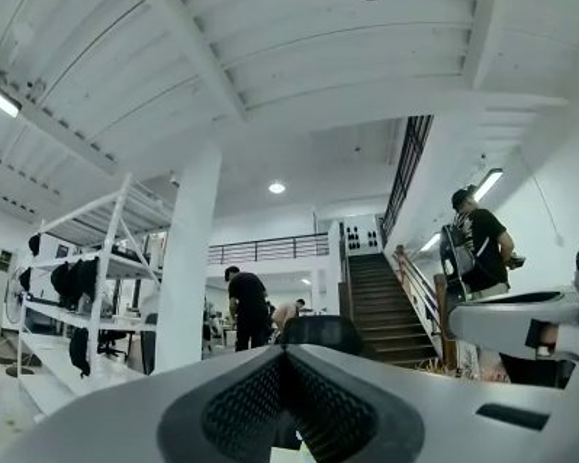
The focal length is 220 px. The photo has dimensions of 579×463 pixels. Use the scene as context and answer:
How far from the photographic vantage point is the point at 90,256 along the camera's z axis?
1.074m

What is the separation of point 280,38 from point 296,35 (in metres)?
0.114

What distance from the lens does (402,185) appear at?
13.688ft

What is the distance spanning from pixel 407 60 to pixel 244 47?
1.246m

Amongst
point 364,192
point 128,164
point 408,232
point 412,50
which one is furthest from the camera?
point 364,192

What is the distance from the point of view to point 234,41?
1.265 metres

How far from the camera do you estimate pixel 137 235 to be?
6.323ft

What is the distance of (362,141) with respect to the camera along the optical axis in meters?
5.295

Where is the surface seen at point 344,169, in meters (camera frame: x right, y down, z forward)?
(1.638, -1.865, 6.294)

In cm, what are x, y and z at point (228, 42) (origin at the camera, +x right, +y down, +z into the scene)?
(-43.7, -136.6, 127.1)

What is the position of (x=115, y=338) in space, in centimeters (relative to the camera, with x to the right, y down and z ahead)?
(-272.8, 167.0, 267.5)

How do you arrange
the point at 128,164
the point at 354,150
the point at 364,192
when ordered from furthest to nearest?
the point at 364,192
the point at 354,150
the point at 128,164

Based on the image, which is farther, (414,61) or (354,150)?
(354,150)

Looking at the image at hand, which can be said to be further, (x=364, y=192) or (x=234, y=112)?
(x=364, y=192)

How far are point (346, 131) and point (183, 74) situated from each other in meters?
4.344

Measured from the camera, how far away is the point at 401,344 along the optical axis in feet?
9.589

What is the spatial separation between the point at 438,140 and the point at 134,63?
310.8 cm

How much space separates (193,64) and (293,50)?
0.725 m

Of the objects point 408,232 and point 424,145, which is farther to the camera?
point 408,232

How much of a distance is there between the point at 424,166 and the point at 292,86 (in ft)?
7.179

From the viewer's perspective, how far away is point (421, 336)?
286.9cm

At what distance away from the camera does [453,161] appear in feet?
7.420

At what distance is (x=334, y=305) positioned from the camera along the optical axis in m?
3.009
